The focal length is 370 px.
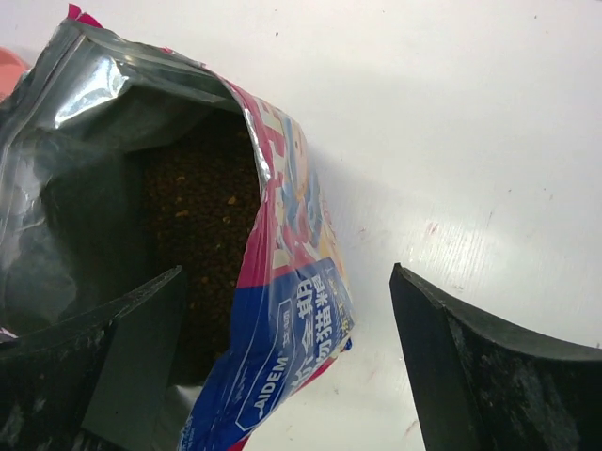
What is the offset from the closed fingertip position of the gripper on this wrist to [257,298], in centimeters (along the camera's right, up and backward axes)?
(-1.3, -0.9, -0.1)

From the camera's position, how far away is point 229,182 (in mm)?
355

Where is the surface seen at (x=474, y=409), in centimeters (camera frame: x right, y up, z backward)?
(3.7, -3.9, -7.9)

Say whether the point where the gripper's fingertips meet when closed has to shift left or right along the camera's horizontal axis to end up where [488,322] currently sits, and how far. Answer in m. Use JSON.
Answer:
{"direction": "right", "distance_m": 0.051}

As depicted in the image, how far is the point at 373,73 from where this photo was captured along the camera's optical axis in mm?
459

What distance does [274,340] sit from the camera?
0.549 feet

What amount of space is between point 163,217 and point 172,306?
0.243m

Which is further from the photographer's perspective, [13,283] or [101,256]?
[101,256]

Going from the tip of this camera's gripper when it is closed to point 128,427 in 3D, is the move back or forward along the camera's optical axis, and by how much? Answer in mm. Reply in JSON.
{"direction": "back", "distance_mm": 50}

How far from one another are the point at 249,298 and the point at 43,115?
0.485 feet

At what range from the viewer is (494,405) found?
0.071 meters

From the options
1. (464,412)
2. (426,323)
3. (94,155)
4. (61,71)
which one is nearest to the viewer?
(464,412)

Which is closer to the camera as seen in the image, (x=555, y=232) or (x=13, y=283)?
(x=13, y=283)

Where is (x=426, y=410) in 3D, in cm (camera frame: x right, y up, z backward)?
(3.7, -5.5, -10.9)

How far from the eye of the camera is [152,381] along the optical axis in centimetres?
11.5

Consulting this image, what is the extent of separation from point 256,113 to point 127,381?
116mm

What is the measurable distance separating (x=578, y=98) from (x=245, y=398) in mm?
492

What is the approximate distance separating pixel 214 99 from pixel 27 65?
0.433m

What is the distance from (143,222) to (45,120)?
17.2 centimetres

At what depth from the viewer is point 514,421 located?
2.59 inches

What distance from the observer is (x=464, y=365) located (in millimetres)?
83

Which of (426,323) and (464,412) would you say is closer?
(464,412)

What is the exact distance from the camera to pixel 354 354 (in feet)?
1.460

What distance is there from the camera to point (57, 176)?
0.673 feet

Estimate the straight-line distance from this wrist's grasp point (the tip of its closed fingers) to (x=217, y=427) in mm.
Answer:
78

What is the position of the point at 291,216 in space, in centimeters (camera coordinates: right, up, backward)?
(-0.7, 0.6, -19.7)

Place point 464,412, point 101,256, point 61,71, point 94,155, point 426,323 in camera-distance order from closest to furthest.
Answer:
point 464,412 < point 426,323 < point 61,71 < point 94,155 < point 101,256
